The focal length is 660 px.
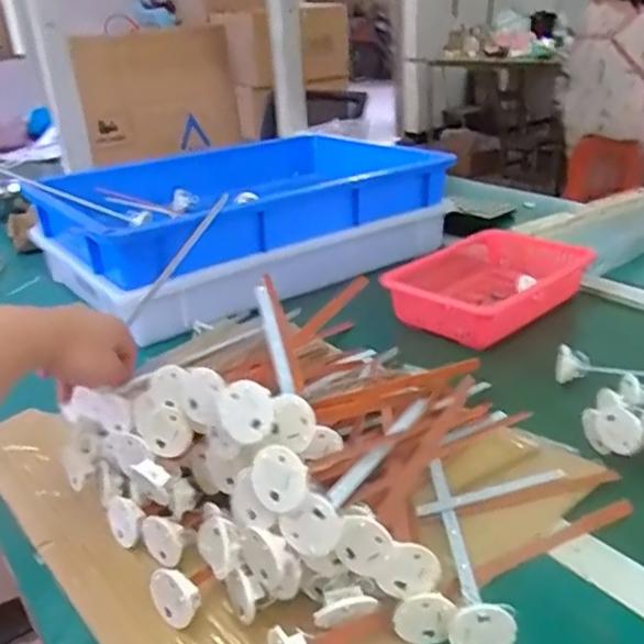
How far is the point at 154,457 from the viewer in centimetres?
49.5

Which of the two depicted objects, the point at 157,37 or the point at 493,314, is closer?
the point at 493,314

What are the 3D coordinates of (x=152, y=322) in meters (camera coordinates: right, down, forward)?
(-0.205, 0.001, 0.802)

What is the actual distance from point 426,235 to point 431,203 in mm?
50

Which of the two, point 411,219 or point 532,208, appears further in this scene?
point 532,208

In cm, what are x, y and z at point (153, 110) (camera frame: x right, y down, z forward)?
(-38.0, -47.7, 149.4)

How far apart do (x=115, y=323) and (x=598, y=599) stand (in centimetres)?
40.1

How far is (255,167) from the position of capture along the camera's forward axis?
1.268m

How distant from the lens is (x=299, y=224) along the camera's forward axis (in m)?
0.901

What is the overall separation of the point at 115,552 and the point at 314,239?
0.528 meters

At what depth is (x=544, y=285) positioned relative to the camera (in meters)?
0.803

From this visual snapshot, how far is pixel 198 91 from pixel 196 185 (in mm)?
436

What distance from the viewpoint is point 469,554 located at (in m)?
0.459

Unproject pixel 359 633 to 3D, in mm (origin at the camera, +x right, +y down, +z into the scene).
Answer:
(23, 191, 406)

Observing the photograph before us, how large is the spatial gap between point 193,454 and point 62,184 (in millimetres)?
693

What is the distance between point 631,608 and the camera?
16.70 inches

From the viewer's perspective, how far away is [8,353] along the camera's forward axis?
0.439m

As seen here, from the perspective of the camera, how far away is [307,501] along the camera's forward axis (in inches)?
15.20

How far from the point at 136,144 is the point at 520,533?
4.245ft

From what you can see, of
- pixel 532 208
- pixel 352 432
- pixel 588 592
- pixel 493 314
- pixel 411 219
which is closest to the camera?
pixel 588 592

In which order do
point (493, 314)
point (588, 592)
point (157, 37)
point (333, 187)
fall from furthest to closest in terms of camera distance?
1. point (157, 37)
2. point (333, 187)
3. point (493, 314)
4. point (588, 592)

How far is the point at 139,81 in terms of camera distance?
1.436 m

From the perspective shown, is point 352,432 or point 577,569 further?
point 352,432
